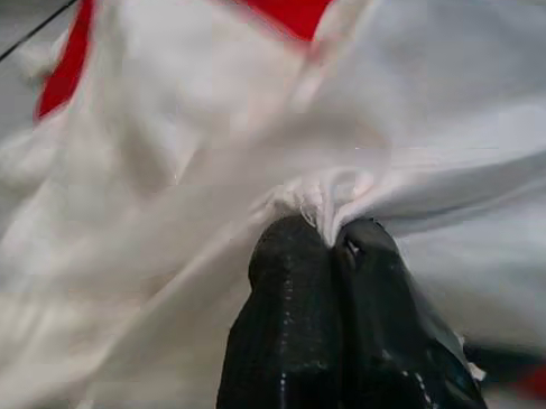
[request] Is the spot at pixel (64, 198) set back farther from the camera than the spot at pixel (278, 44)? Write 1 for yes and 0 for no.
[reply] 1
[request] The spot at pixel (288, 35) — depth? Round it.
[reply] ~10 inches
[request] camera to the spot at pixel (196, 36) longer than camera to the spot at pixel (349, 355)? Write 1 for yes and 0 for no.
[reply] 1
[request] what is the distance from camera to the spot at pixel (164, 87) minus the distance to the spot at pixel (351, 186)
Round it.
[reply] ~6 inches
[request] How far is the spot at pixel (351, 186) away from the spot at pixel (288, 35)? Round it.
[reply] ~7 inches
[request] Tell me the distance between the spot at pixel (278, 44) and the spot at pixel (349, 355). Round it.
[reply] ~8 inches
